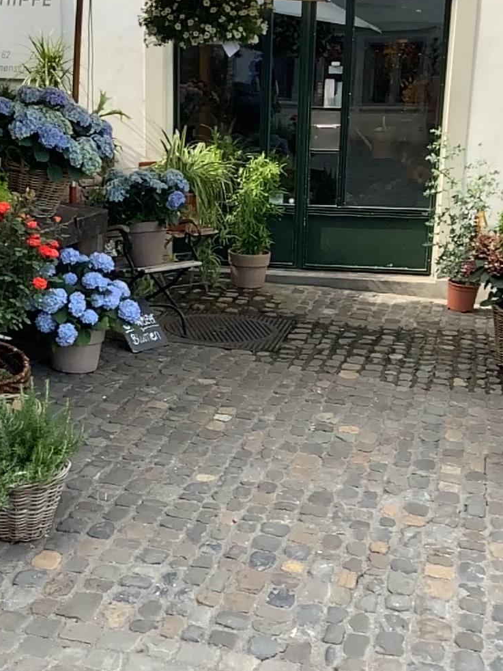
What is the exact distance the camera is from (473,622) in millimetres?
3235

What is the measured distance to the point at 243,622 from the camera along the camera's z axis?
314 centimetres

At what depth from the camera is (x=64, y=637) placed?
2975 mm

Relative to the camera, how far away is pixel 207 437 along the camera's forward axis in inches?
180

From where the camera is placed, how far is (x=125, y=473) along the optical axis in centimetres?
414

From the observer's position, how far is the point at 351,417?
493cm

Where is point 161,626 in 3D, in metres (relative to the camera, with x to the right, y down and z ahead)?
(-0.26, 0.83, 3.08)

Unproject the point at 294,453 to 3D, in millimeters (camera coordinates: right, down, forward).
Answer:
(177, 484, 4468)

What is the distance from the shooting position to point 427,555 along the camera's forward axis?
3653 millimetres

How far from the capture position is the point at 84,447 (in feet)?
14.4

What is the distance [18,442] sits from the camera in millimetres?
3544
